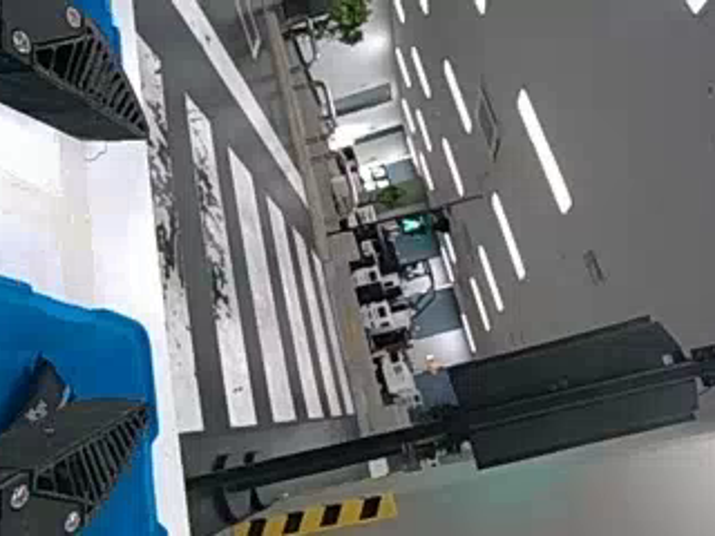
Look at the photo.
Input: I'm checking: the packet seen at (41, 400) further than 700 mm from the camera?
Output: no
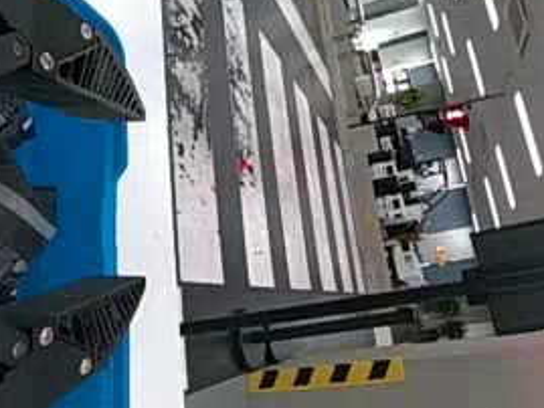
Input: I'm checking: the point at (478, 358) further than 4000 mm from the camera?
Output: no
